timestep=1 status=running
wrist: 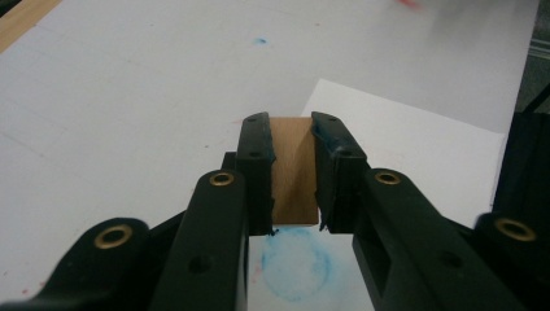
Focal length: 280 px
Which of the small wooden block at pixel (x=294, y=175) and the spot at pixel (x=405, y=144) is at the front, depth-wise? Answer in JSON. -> {"answer": "small wooden block at pixel (x=294, y=175)"}
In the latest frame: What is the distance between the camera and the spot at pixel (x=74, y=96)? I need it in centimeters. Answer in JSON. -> {"answer_cm": 27.6}
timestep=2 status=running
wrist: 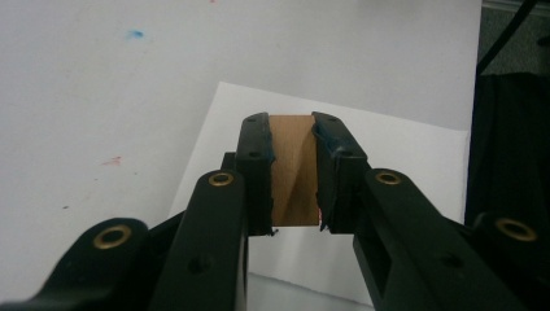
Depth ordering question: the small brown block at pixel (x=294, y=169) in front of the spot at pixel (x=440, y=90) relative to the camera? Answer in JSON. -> {"answer": true}
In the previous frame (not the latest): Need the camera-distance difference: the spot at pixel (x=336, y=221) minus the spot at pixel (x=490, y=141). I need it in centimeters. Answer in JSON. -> {"answer_cm": -12.1}
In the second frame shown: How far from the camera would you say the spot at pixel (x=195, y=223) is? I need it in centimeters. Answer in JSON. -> {"answer_cm": 6.2}
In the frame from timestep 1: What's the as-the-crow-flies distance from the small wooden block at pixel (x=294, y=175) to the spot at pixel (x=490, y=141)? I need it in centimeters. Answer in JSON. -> {"answer_cm": 18.9}
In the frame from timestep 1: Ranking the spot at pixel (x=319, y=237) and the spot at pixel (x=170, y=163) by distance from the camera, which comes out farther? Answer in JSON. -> {"answer": "spot at pixel (x=170, y=163)"}
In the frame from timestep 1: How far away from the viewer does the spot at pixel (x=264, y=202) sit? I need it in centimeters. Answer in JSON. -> {"answer_cm": 8.5}
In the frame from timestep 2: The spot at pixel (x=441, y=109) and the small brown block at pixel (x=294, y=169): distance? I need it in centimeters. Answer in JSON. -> {"answer_cm": 11.4}
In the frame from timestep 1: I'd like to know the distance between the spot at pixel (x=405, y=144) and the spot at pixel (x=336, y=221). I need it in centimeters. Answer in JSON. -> {"answer_cm": 15.3}
